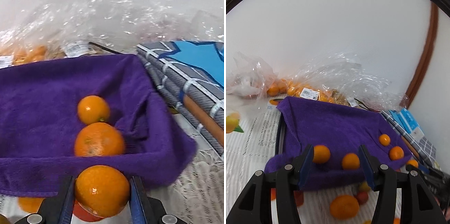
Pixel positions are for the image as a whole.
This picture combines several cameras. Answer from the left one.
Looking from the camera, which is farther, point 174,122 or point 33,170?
point 174,122

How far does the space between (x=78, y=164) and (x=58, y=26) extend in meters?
0.340

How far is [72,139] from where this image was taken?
0.199 m

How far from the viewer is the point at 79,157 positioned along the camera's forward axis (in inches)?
5.46

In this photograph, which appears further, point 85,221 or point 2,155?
point 2,155

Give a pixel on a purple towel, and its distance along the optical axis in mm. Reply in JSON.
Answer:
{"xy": [33, 104], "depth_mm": 258}

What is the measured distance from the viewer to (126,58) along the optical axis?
0.948ft

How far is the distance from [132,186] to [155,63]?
0.181 meters

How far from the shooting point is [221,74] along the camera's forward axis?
25.4 centimetres

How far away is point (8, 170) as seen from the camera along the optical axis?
136mm

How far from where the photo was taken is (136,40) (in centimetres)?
36.3

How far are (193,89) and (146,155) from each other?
0.320ft

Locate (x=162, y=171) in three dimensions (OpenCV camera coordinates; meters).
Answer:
(0.039, 0.044, 0.142)

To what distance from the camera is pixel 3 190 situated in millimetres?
146

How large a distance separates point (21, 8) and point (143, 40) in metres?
0.294

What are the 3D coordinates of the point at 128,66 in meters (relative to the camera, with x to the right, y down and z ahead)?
(0.024, -0.066, 0.282)

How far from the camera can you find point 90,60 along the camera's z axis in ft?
0.983

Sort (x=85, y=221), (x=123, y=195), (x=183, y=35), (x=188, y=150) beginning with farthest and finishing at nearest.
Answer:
(x=183, y=35), (x=188, y=150), (x=85, y=221), (x=123, y=195)
